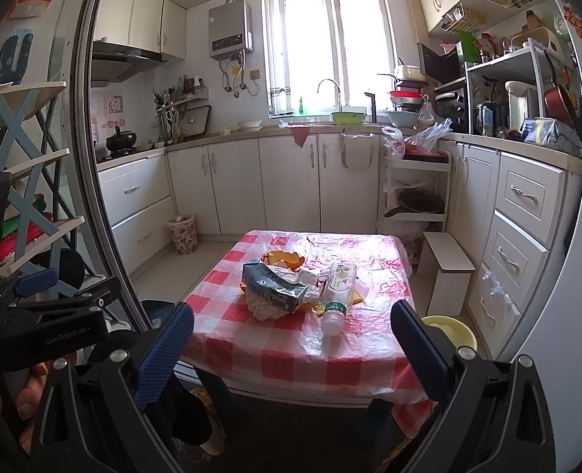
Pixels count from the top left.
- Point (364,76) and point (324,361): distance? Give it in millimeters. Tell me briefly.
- The real-world distance between point (364,76) and point (324,361) is approximately 2033 mm.
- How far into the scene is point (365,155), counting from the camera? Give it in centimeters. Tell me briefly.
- In this image, the depth of point (365,155) is roughly 120.5 cm.
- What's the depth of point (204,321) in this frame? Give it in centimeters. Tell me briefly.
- The camera is separated from point (204,321) by 44.5 cm.
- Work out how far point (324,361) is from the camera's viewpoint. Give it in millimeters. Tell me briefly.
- Looking through the camera, point (324,361) is about 348 mm away.
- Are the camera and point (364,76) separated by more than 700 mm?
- yep
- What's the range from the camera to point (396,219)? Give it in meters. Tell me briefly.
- Point (396,219) lies at roughly 1.178 m from the camera.
